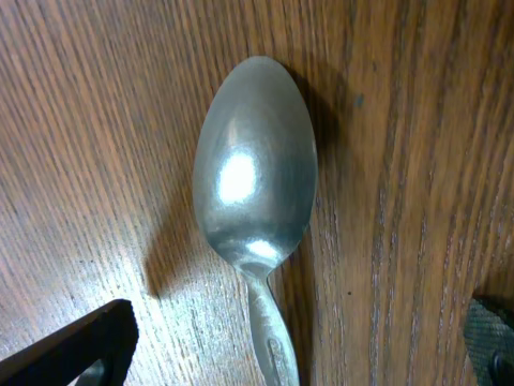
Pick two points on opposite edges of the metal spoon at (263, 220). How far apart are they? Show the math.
Physical size ~ 2.4 cm
Opposite edges: (196, 214), (308, 224)
Size in the image = sqrt((308 - 196)**2 + (224 - 214)**2) = 112 px
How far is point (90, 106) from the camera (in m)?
0.08
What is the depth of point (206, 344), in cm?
10.9
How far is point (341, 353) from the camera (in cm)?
10.7
